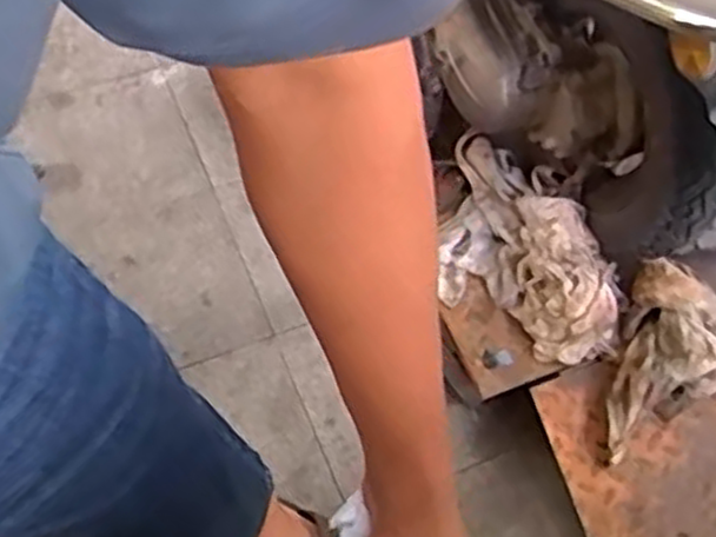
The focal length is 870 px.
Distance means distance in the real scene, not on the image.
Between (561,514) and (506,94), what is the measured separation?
57.5 cm

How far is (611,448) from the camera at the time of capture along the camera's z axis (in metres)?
1.102

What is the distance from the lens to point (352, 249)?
36.3 centimetres

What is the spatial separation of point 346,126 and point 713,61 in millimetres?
552

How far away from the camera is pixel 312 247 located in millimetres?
369

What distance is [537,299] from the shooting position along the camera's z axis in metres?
1.141

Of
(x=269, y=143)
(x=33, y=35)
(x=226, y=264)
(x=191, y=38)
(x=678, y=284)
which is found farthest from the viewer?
(x=226, y=264)

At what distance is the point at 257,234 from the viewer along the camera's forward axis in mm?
1369

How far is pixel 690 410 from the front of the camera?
1154 millimetres

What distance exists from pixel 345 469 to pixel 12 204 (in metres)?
0.893

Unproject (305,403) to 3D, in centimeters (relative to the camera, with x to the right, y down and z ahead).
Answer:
(-7.4, 19.1, 123.7)

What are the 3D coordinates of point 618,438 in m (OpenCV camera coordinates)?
(0.329, 0.215, 1.093)

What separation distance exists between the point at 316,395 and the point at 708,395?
0.524 m

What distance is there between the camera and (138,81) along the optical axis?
1.536 meters

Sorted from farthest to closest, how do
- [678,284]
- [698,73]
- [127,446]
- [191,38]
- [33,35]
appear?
1. [678,284]
2. [698,73]
3. [127,446]
4. [191,38]
5. [33,35]

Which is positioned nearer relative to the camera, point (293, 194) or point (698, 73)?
point (293, 194)

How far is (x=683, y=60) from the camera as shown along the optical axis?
0.785 m

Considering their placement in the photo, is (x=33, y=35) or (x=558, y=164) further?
(x=558, y=164)

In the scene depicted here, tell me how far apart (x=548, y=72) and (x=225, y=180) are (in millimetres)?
592

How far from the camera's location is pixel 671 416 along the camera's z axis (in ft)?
3.768

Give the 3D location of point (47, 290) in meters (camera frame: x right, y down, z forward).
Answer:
(-0.162, 0.011, 0.457)

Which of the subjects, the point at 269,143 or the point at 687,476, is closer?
the point at 269,143

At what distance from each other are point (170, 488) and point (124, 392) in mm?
106
